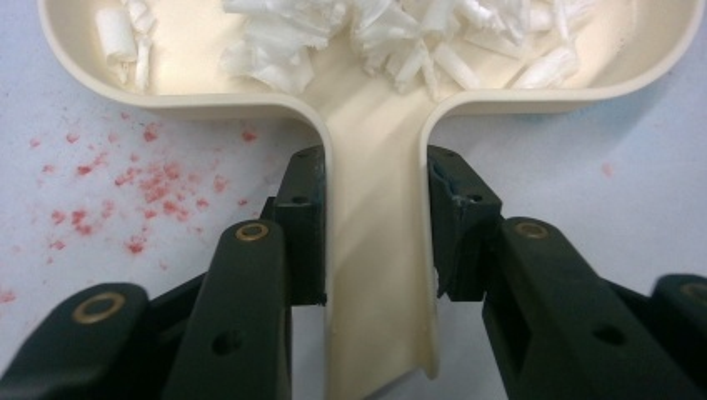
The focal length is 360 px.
Q1. Tell me how far into the scene the spot at (567, 32) sits, measured from the camera.
(1) 69 millimeters (2) 101 millimeters (3) 219 millimeters (4) 149 millimeters
A1. (2)

Q2. How far into the scene is the spot at (327, 30), counting from the camera?
(1) 51 millimeters (2) 97 millimeters
A2. (2)

Q3. Looking at this photo, what's the depth of the spot at (342, 299)?
(1) 95 millimeters (2) 148 millimeters
A3. (1)

Q4. depth check: the spot at (185, 165) vs the spot at (557, 240), which is farther
(1) the spot at (557, 240) (2) the spot at (185, 165)
A4. (2)

Q5. How far from the spot at (557, 240) is the spot at (342, 299)?
(1) 139 millimeters (2) 86 millimeters (3) 53 millimeters
A5. (3)

Q6. How far off is the spot at (80, 187) from whoever took this picture?
(1) 33 millimeters (2) 62 millimeters (3) 117 millimeters
A6. (3)

Q7. What's the spatial distance between the spot at (507, 27) and the spot at (80, 187)?
(1) 244 millimeters (2) 140 millimeters (3) 426 millimeters
A7. (2)

